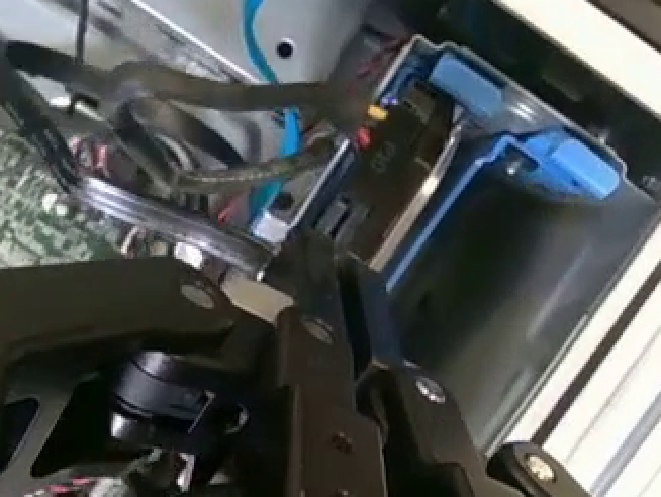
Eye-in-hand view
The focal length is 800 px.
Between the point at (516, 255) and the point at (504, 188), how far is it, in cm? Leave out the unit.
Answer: 4.0
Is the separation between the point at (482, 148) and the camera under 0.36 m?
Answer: Yes
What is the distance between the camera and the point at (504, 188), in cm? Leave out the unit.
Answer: 29.1
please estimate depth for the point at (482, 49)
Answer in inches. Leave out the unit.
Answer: 7.5
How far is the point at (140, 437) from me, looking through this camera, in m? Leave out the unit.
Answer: 0.105
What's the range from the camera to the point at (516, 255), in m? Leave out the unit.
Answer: 0.259
